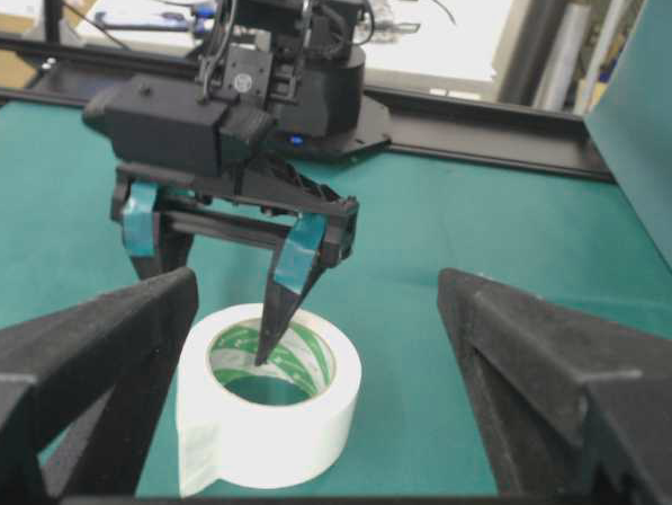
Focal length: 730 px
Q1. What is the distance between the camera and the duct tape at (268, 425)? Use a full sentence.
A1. The distance from the camera to the duct tape at (268, 425) is 15.0 inches.

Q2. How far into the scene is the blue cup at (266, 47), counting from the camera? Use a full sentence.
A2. I can't answer that: there isn't a blue cup in the photo.

